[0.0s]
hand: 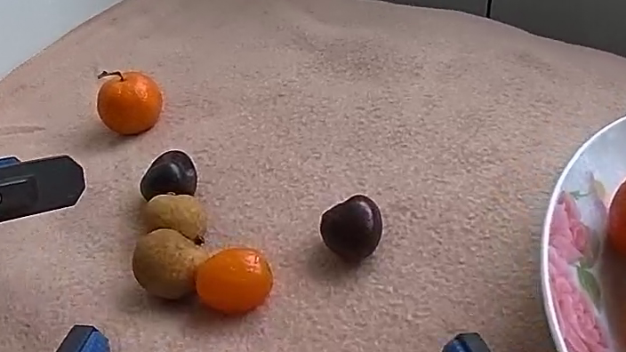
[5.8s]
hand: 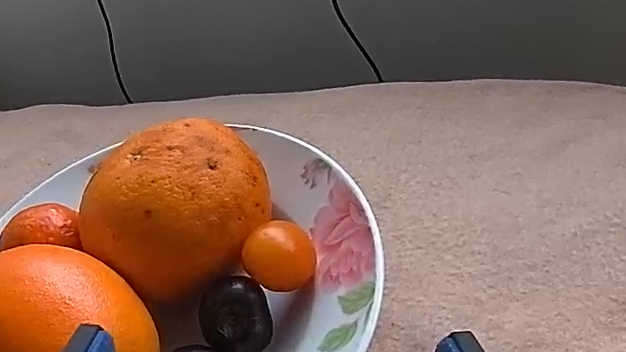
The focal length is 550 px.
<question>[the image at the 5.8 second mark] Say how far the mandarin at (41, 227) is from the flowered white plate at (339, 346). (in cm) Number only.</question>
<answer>12.1</answer>
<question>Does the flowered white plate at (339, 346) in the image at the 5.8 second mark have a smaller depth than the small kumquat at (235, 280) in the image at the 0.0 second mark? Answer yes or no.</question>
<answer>yes</answer>
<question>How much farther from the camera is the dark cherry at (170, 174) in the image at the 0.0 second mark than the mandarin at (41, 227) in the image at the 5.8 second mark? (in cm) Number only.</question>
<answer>4.3</answer>
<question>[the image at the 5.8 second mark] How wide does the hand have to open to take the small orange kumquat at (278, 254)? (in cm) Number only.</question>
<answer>2.5</answer>
